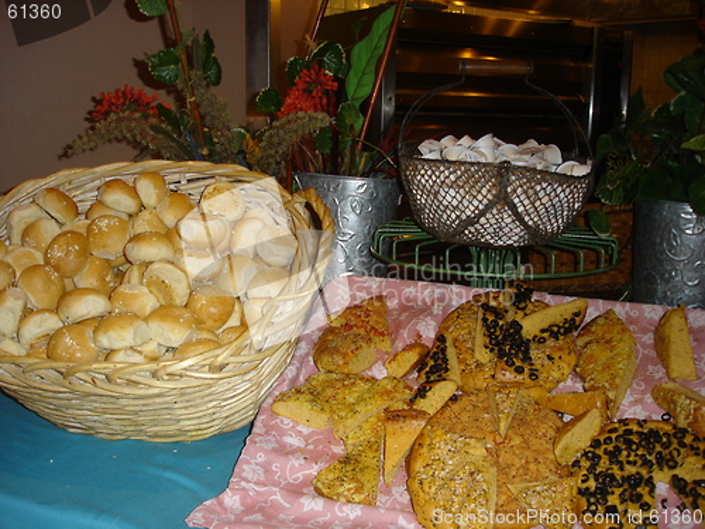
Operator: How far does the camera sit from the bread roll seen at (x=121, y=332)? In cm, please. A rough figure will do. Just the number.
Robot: 94
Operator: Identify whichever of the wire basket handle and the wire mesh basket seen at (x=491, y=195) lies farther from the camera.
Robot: wire basket handle
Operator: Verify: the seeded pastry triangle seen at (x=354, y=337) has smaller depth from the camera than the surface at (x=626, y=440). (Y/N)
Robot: N
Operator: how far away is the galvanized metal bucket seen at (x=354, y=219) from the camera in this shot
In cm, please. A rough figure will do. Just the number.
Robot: 126
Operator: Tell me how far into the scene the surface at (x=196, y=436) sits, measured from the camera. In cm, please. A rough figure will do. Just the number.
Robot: 100
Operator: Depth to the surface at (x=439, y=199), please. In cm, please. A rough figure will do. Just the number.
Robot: 111
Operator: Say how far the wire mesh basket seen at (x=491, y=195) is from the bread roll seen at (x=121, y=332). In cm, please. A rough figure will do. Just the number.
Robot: 49
